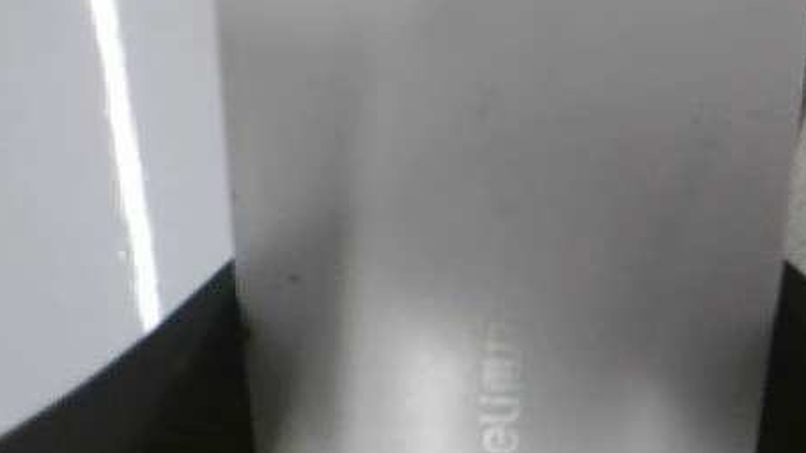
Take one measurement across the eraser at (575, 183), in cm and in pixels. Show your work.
Physical span ≈ 6.2 cm
Opposite edges: (231, 183), (787, 183)
Apparent span = 787 − 231 = 556 px
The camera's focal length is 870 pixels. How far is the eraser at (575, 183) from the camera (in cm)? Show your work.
Distance = focal length × physical span ÷ apparent span = 870 × 6.2 ÷ 556 = 9.7 cm
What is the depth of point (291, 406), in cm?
10.6
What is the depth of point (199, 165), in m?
0.187
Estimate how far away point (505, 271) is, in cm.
10.0
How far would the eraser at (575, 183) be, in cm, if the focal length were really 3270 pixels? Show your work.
Distance = focal length × physical span ÷ apparent span = 3270 × 6.2 ÷ 556 = 36.5 cm
